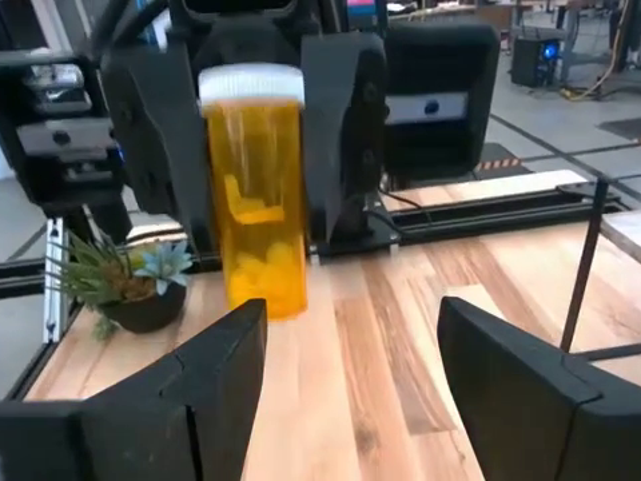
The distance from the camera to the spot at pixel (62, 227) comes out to 20.7 inches.
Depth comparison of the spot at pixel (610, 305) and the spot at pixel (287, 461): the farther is the spot at pixel (610, 305).
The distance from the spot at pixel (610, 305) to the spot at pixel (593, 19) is 199.2 inches.
